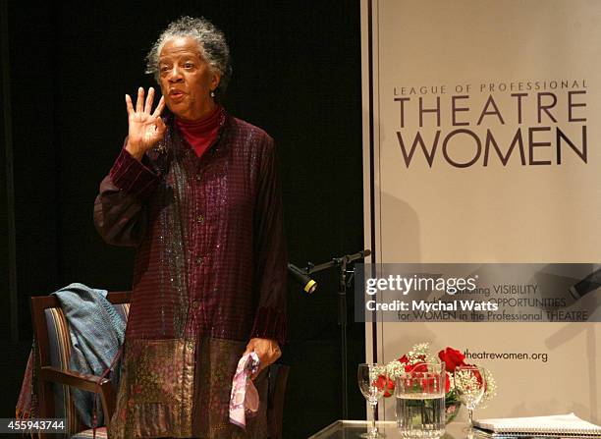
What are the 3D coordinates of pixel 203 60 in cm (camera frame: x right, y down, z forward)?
(-26, -42, 453)

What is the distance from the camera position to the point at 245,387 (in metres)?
4.16

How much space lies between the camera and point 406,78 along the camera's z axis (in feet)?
26.7

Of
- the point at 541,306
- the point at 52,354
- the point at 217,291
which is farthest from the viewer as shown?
the point at 541,306

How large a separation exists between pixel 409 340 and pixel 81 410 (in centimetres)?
203

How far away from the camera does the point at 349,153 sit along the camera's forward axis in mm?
8453

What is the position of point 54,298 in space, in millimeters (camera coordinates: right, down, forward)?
(-968, 309, 6758)

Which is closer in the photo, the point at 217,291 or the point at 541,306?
the point at 217,291

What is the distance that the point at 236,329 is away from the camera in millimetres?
4297

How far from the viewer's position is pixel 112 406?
5648mm

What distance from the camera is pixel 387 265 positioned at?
319 inches

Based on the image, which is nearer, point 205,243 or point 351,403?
point 205,243

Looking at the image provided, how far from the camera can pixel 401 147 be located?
320 inches

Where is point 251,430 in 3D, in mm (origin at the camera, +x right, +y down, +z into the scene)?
(-122, 530, 4312)

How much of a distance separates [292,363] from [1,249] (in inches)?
60.8

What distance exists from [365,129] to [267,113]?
637 millimetres

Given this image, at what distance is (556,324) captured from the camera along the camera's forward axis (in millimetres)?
7836

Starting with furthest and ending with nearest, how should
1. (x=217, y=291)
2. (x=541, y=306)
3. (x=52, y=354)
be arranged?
(x=541, y=306) → (x=52, y=354) → (x=217, y=291)

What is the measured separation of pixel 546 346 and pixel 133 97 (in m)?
2.61

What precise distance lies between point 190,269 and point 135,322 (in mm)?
195

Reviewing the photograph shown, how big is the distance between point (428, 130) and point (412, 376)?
3672 millimetres

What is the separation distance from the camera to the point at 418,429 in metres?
4.59

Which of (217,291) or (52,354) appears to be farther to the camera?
(52,354)
